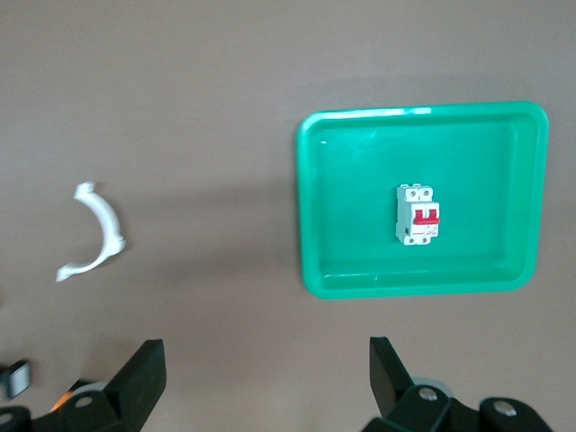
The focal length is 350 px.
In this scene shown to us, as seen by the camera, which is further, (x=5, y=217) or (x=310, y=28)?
(x=5, y=217)

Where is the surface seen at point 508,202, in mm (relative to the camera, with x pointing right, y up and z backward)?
(317, 22, -502)

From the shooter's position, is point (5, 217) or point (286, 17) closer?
point (286, 17)

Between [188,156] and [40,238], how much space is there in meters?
0.261

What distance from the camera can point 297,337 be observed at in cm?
55.0

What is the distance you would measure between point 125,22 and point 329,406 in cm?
65.1

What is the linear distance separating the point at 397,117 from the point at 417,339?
0.344 metres

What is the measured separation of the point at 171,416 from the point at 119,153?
0.438 metres

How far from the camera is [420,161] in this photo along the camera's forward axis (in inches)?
19.42

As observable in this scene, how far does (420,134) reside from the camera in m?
0.486

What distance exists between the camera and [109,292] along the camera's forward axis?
53.7 centimetres

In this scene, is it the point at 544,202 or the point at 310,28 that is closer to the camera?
the point at 310,28

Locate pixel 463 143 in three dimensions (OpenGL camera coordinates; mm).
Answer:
(245, 104, -487)

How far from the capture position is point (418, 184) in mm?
497

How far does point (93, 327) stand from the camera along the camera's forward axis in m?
0.549

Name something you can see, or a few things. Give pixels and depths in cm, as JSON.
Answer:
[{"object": "breaker", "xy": [418, 214], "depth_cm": 44.2}, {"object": "tray", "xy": [415, 286], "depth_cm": 50.5}]

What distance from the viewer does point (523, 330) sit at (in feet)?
1.787

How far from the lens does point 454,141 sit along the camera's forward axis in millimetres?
487
